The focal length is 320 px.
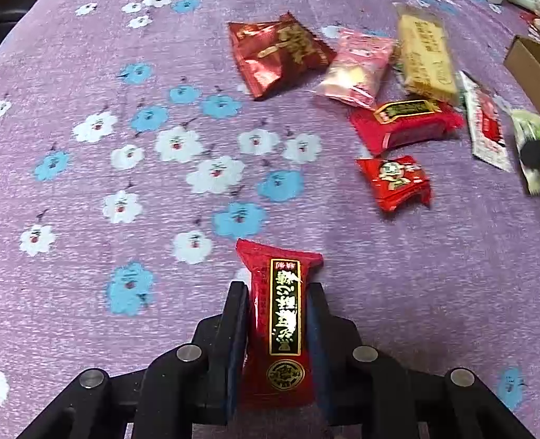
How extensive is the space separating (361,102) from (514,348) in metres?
0.16

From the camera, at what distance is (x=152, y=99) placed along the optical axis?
174 millimetres

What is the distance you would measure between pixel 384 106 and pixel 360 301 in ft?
0.35

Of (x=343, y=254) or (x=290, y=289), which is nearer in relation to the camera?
(x=290, y=289)

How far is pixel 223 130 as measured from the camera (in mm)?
167

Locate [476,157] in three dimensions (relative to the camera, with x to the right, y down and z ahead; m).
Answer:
(0.131, -0.038, 0.172)

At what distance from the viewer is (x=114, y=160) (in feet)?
0.50

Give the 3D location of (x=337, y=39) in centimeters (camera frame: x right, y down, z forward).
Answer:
(5.1, -13.5, 21.2)

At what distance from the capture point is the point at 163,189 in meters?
0.15

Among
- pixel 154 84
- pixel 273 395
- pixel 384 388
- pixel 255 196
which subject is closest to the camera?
pixel 384 388

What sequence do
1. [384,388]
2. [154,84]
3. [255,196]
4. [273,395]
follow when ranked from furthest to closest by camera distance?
[154,84]
[255,196]
[273,395]
[384,388]

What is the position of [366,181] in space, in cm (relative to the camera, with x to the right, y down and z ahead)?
(4.9, -1.9, 15.9)

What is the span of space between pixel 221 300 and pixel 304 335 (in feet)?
0.13

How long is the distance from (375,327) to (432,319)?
2.9 cm

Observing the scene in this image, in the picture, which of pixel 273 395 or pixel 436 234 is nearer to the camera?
pixel 273 395

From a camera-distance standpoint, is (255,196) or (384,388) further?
(255,196)

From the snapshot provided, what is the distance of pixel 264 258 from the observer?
126 millimetres

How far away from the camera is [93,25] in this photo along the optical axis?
0.679 ft

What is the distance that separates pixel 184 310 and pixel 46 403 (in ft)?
0.26

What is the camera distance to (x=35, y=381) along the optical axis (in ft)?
0.33

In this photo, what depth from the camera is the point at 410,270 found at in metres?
0.14

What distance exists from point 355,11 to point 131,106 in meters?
0.21

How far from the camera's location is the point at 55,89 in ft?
0.57
